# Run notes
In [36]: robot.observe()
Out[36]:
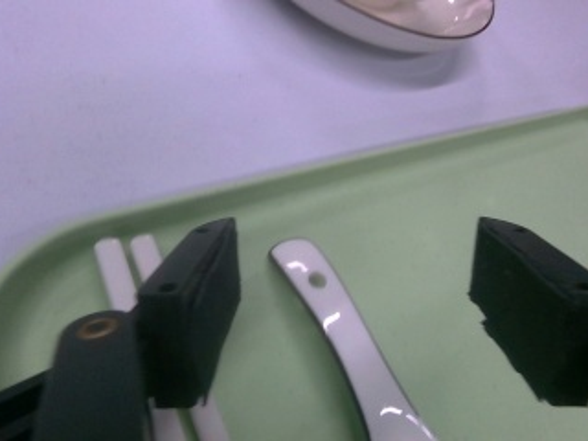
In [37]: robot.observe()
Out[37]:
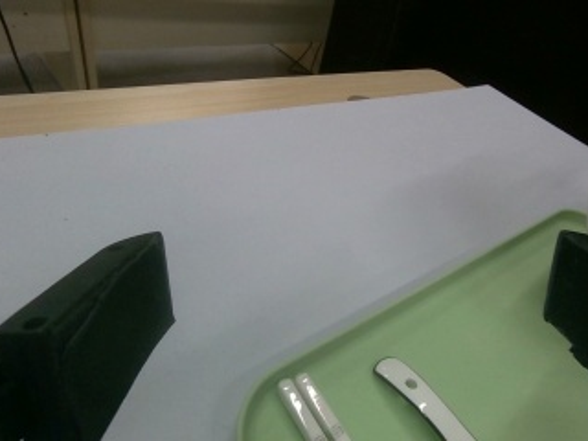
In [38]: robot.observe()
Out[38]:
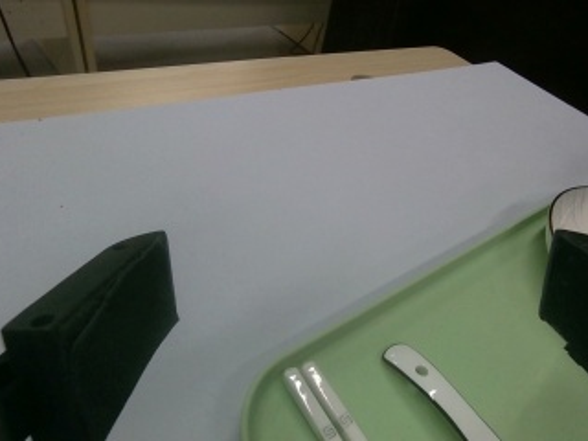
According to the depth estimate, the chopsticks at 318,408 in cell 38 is 6.9 inches from the camera.
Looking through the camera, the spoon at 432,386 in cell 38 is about 7.5 inches away.
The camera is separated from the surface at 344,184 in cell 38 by 12.1 inches.
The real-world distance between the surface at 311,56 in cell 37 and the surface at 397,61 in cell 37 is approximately 34.2 inches.
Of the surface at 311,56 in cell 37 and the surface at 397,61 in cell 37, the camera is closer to the surface at 397,61 in cell 37.
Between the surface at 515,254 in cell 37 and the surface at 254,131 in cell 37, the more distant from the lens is the surface at 254,131 in cell 37.
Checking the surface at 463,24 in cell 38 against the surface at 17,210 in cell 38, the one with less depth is the surface at 17,210 in cell 38.
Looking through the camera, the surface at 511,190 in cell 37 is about 15.4 inches away.
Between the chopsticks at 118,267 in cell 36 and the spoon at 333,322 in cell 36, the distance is 2.7 inches.
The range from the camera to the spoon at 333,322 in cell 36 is 5.2 inches.
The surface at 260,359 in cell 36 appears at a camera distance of 5.0 inches.
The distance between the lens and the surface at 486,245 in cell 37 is 12.5 inches.
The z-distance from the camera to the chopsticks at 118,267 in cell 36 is 4.7 inches.
